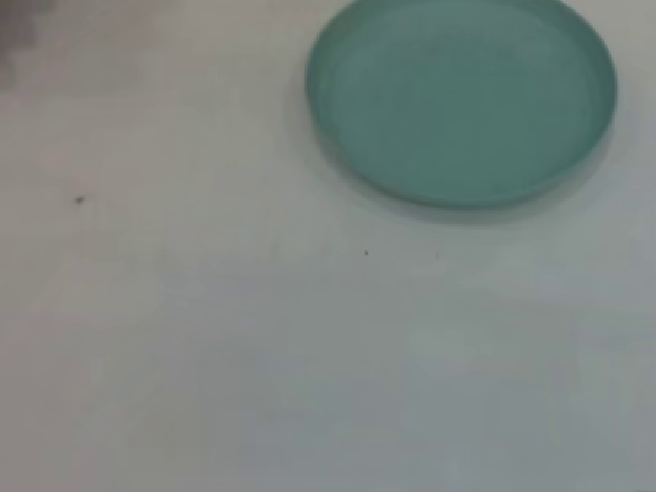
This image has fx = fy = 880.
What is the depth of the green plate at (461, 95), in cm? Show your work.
Real size ≈ 20.2 cm
Edge pixels: (309, 94), (616, 94)
Size in the image = 616 − 309 = 307 px
Depth = focal length × real size ÷ size in the image = 880 × 20.2 ÷ 307 = 57.9 cm
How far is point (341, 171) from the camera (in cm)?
56.7
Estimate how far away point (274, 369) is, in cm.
49.2
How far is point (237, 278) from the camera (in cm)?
52.3
